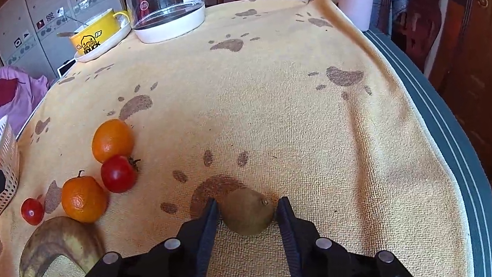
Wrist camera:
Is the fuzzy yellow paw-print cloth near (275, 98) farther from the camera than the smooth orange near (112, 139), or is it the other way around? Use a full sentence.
For the fuzzy yellow paw-print cloth near (275, 98) versus the smooth orange near (112, 139), the deeper object is the fuzzy yellow paw-print cloth.

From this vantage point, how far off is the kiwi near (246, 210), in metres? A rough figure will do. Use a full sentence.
The range from the camera to the kiwi near (246, 210) is 0.11 m.

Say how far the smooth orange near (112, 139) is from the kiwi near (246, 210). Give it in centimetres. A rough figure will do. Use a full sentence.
In the real scene, the smooth orange near (112, 139) and the kiwi near (246, 210) are separated by 12 cm, point to point.

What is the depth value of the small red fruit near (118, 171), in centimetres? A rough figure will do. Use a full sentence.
The distance between the lens and the small red fruit near (118, 171) is 13 cm.

